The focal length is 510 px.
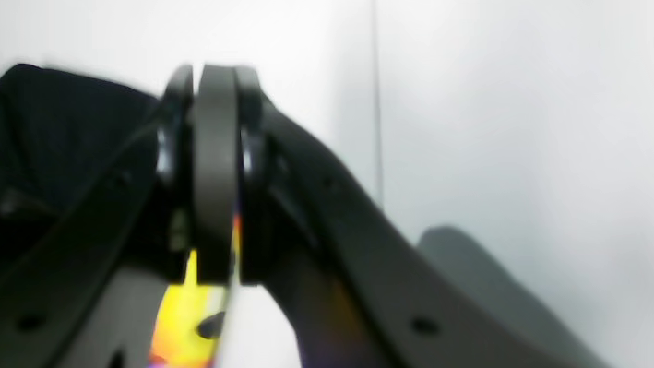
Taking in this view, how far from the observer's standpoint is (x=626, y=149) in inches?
8.24

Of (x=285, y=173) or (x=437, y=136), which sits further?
(x=437, y=136)

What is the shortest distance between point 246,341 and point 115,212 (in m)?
0.220

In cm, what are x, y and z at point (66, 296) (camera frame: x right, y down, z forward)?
(-3.2, 1.4, 5.9)

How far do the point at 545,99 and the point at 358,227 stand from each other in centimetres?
16.9

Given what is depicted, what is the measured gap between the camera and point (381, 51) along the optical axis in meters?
0.253

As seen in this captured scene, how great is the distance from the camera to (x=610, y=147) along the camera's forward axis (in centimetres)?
21.2

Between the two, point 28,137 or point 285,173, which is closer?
point 285,173

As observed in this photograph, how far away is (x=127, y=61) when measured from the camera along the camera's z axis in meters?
0.335

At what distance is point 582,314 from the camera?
0.700 ft

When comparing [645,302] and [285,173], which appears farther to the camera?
[645,302]

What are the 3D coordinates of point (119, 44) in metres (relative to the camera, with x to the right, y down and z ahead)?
(-0.150, -0.101, 0.339)

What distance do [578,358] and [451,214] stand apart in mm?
67

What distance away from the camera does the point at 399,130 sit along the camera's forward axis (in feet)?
0.809

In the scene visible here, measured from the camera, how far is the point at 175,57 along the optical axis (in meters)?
0.313

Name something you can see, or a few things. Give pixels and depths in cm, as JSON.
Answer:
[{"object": "shirt", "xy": [49, 127], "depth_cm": 35.4}]

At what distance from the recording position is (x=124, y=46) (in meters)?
0.337

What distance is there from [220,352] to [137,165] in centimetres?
22.5
